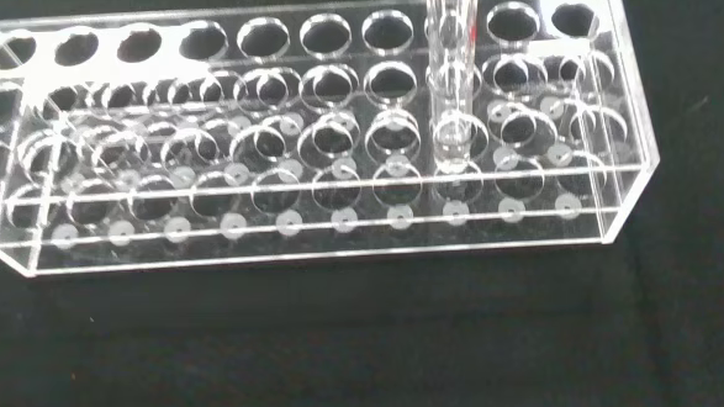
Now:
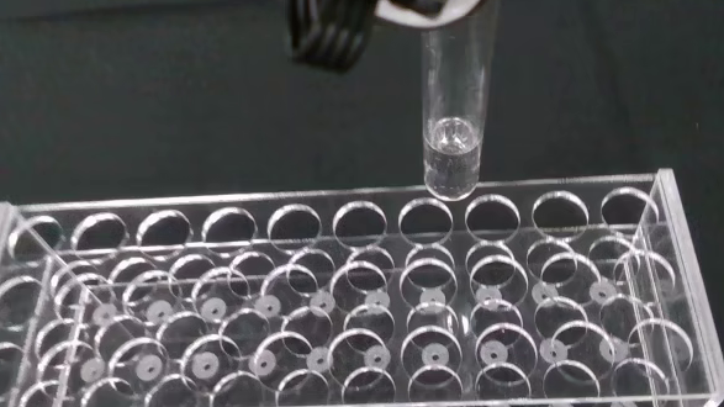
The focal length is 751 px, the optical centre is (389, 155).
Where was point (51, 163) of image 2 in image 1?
[22, 0]
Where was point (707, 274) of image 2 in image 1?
[649, 92]
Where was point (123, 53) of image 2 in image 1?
out of view
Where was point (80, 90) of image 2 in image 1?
out of view
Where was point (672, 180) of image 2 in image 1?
out of view
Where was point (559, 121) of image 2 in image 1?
out of view
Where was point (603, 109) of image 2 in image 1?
out of view
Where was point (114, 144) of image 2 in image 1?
out of view
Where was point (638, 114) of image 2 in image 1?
out of view
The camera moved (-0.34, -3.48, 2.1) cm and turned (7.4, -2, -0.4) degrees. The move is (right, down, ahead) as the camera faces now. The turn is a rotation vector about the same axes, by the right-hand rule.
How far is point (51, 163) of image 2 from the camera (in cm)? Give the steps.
In image 1: (22, 0)
Lens distortion: small
Corrected for the turn = (22, 0) rotated by (-7.4, 2, 0.4) degrees = (61, 98)
Disparity in y = 98 - 163 = -65 px
Pixels from centre = 98 - 155 = -57 px
Depth = (focal length · move down - pixels from centre · move ahead) / disparity = (751 · (-3.48) - (-57) · 2.1) / (-65) = (-2613.48 - (-119.7)) / (-65) = -2493.78 / (-65) = 38.4 cm
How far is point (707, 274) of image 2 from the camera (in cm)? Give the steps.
In image 1: (649, 92)
Lens distortion: small
Corrected for the turn = (649, 92) rotated by (-7.4, 2, 0.4) degrees = (678, 191)
Disparity in y = 191 - 274 = -83 px
Pixels from centre = 191 - 155 = 36 px
Depth = (focal length · move down - pixels from centre · move ahead) / disparity = (751 · (-3.48) - 36 · 2.1) / (-83) = (-2613.48 - 75.6) / (-83) = -2689.08 / (-83) = 32.4 cm
